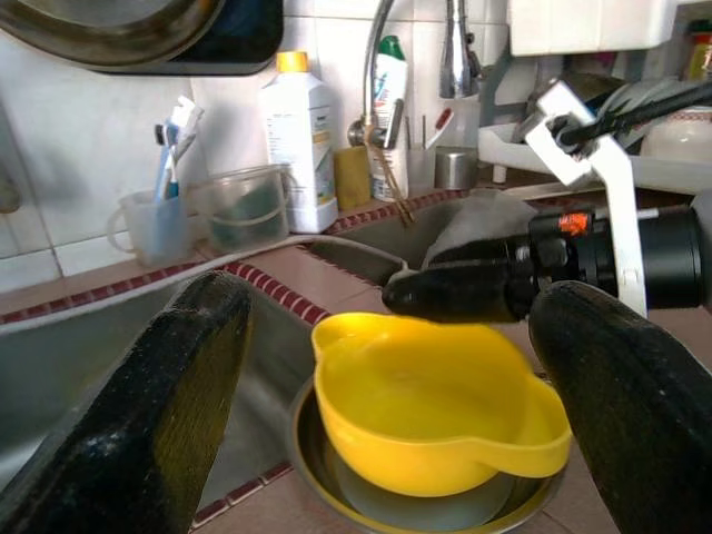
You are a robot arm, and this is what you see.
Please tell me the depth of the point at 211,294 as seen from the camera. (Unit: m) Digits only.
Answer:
0.088
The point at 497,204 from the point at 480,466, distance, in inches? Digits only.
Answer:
22.2
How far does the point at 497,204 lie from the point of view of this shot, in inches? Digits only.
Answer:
27.8
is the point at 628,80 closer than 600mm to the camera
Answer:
No
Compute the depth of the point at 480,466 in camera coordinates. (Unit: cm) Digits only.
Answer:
19.9
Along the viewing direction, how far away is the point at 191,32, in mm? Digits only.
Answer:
477
